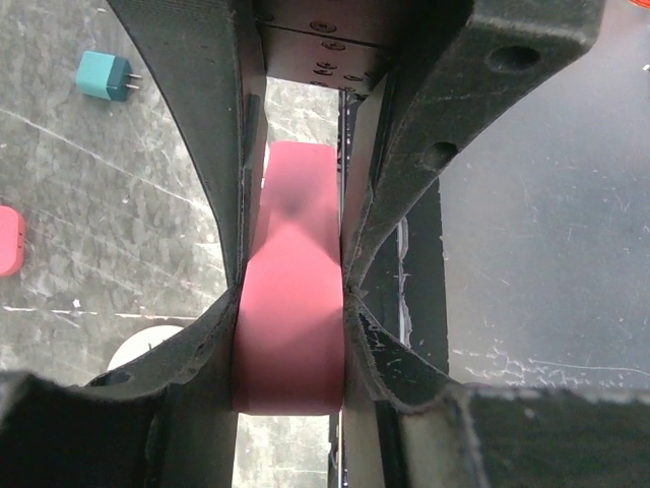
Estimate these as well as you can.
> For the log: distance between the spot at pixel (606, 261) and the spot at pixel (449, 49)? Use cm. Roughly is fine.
60 centimeters
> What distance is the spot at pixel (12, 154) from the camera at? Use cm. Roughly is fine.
43 centimeters
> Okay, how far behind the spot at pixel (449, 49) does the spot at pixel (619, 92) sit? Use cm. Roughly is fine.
57 centimeters
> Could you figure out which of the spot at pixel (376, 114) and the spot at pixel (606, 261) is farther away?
The spot at pixel (606, 261)
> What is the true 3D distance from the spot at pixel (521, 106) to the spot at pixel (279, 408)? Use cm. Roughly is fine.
59 centimeters
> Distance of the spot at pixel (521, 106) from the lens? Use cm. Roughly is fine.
59 centimeters
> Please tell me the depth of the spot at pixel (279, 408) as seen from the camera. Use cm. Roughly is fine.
12 centimeters
